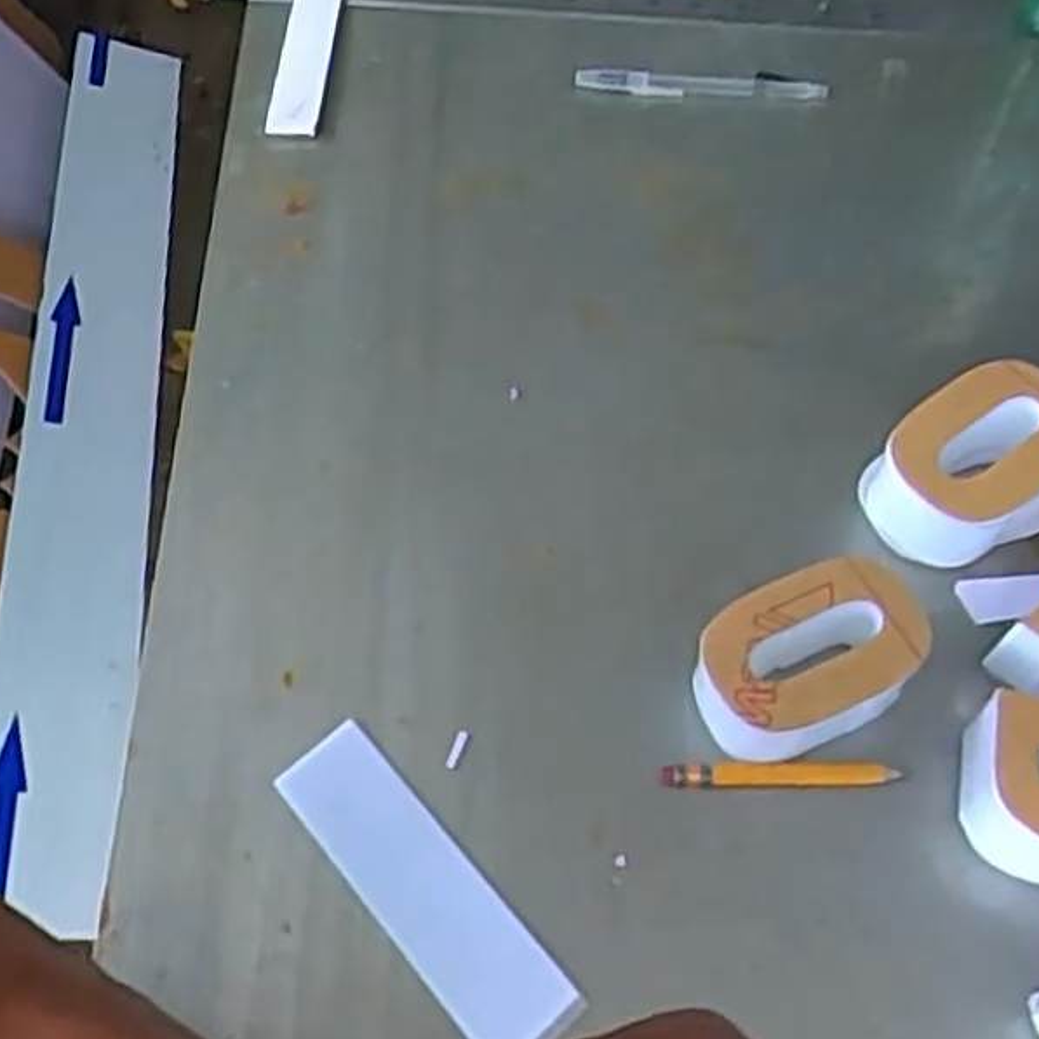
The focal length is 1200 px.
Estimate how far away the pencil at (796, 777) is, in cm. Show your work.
Opposite edges: (661, 774), (901, 775)
Real size parallel to the image plane ≈ 9.1 cm
Size in the image = √((901 − 661)² + (775 − 774)²) = 240 px
Depth = focal length × real size / size in the image = 1200 × 9.1 / 240 = 45.5 cm
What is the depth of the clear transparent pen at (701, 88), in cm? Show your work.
Opposite edges: (573, 84), (829, 89)
Real size parallel to the image plane ≈ 14.2 cm
Size in the image = √((829 − 573)² + (89 − 84)²) = 256 px
Depth = focal length × real size / size in the image = 1200 × 14.2 / 256 = 66.6 cm
